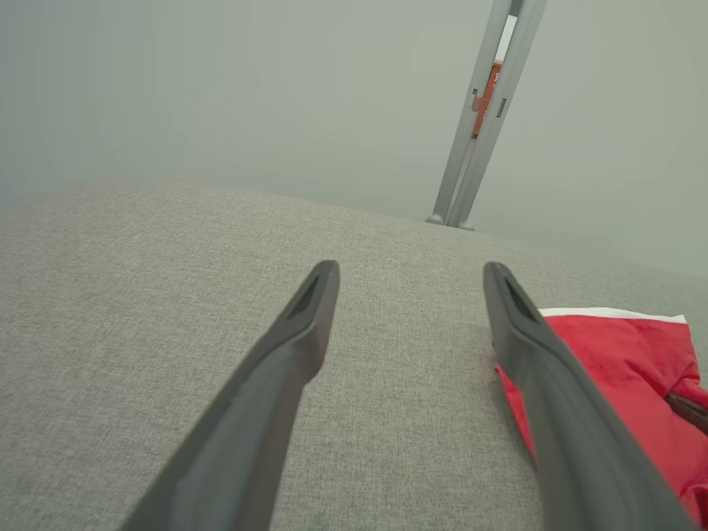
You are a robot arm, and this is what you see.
Q: Camera-to-pixel (436,109) range?
A: 64.9 cm
Q: Depth estimate for pixel (578,231), please.
A: 75.8 cm
Q: Tell me how far it is between pixel (394,77) and pixel (181,325).
A: 56.2 cm
Q: what depth is pixel (394,77) at
A: 62.6 cm
Q: Which is further off, pixel (332,478) or pixel (648,60)?
A: pixel (648,60)
